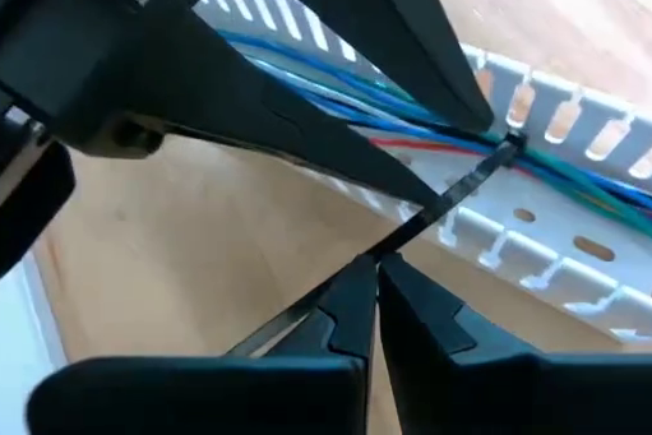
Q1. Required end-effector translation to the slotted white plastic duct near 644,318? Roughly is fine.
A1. The fingertips need to go 6cm to the right, 1cm down and 1cm back.

